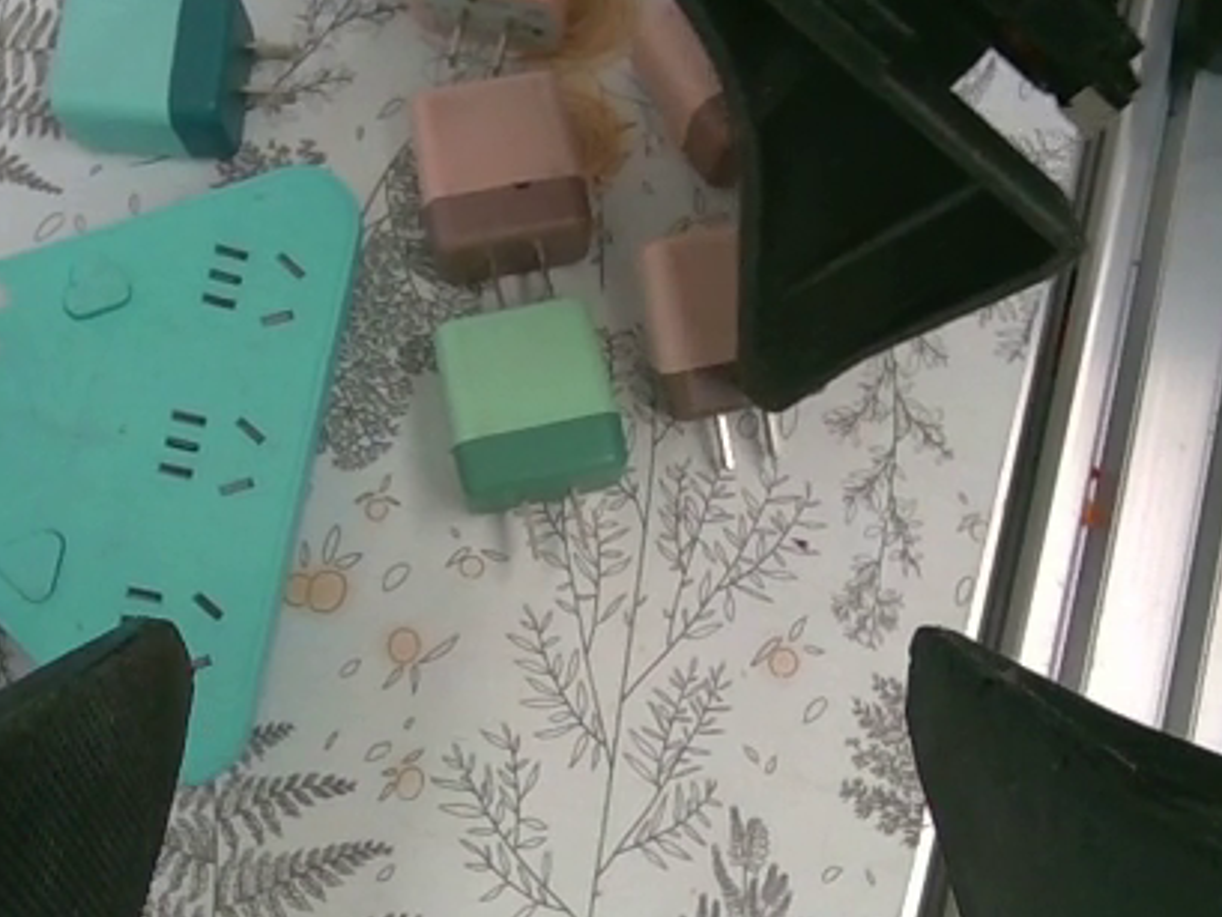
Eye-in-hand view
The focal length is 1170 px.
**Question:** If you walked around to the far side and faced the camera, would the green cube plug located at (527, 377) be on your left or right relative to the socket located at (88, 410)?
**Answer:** Left

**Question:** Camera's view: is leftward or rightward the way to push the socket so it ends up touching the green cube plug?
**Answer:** Rightward

